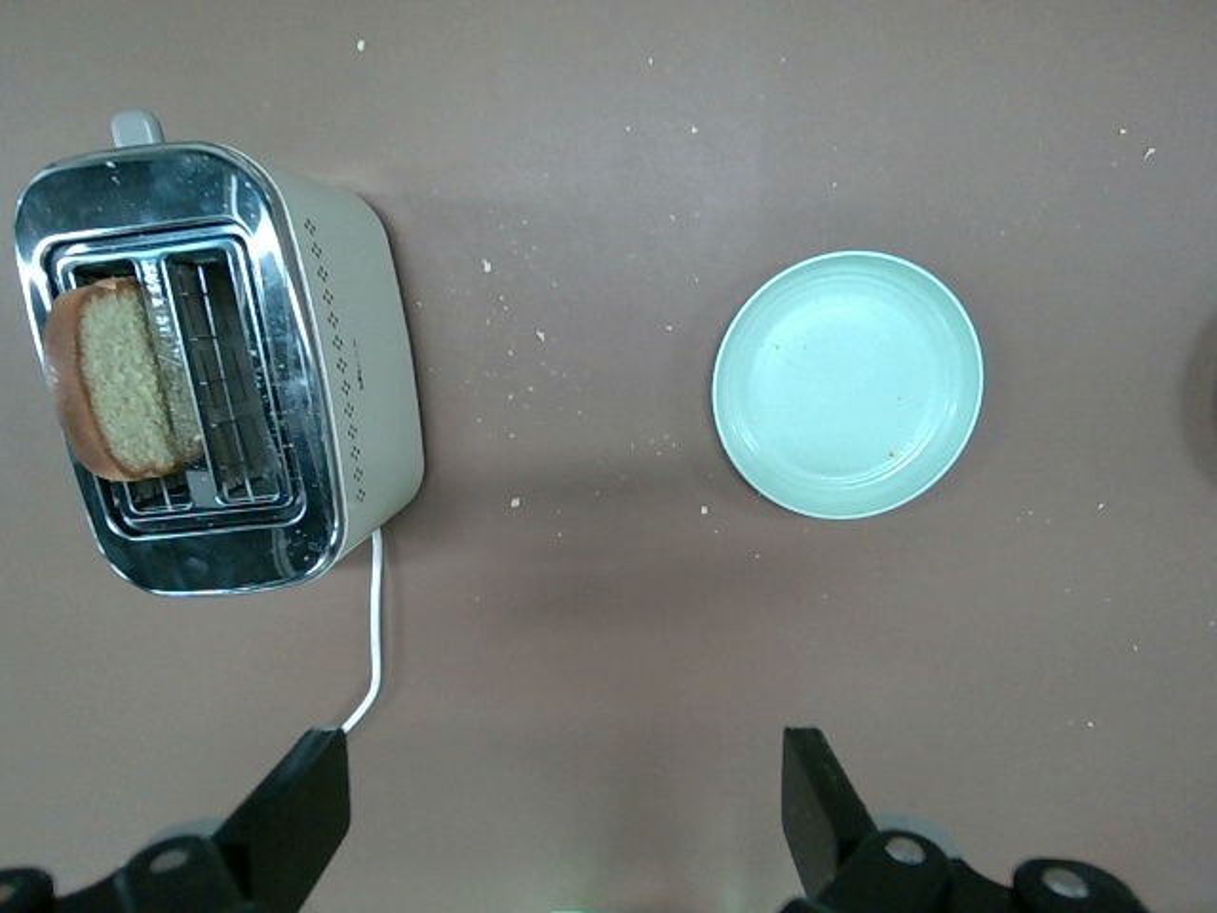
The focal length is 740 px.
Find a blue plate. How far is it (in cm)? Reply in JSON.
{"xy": [850, 366], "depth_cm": 55.4}
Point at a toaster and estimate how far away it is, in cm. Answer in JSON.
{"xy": [259, 265], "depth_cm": 38.5}
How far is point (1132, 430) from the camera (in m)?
0.560
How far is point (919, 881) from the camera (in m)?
0.097
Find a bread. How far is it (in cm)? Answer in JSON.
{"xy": [111, 385], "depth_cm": 37.2}
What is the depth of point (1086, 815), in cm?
63.2
